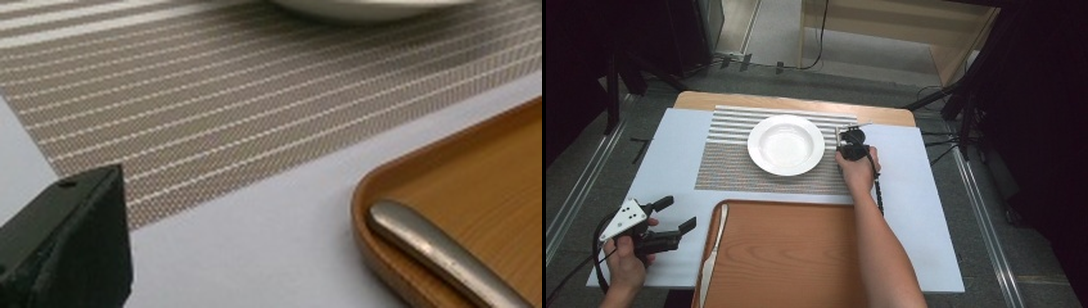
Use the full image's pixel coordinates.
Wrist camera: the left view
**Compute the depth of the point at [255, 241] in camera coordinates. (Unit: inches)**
7.4 in

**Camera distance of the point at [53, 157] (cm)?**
21.7 cm

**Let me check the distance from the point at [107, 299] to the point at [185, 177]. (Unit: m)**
0.126 m

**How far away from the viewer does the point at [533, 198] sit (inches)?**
8.3 in

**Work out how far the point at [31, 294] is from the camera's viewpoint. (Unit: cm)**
6.3 cm

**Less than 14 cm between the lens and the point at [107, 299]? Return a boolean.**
True

